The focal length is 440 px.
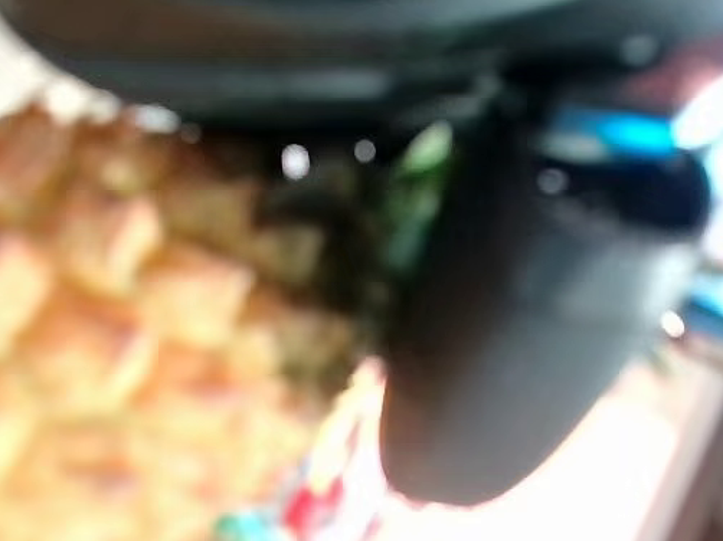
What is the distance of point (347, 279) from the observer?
0.078m

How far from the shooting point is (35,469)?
0.062 m

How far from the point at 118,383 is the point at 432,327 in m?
0.046

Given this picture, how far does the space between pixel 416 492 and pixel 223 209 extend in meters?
0.062

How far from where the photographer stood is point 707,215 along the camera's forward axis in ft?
0.166

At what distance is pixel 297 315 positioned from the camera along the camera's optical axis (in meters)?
0.072

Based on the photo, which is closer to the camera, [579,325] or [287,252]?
[579,325]

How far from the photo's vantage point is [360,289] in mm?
79

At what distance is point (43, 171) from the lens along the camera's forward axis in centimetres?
6.6

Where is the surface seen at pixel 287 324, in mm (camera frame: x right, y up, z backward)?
(-12, -9, -72)

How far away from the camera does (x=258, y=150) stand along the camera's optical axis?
7.8cm

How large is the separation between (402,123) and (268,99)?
20 mm

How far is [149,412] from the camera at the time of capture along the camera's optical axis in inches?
2.60

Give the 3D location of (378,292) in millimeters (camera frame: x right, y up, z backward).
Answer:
(3, -4, -80)

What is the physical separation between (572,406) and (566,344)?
1.2 cm

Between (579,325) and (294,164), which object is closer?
(579,325)

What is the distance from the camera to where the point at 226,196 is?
0.237 ft

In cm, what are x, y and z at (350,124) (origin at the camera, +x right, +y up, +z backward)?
(-0.2, 2.3, -6.9)

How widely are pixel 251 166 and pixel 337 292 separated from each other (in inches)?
1.06

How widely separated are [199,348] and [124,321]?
1.1 cm
